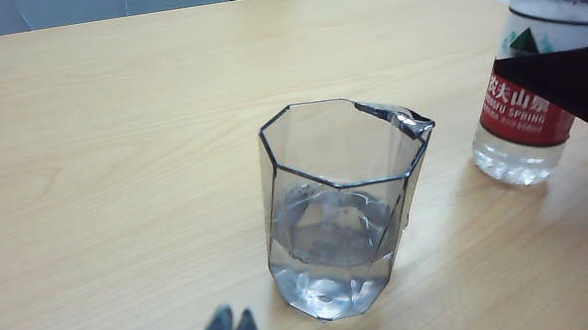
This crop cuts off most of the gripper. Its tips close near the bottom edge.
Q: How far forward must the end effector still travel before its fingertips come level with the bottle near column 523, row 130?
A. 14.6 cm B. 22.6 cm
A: B.
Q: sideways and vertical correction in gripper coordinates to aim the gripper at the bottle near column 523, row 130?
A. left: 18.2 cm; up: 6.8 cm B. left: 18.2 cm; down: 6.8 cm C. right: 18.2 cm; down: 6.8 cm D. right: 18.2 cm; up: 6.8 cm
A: C.
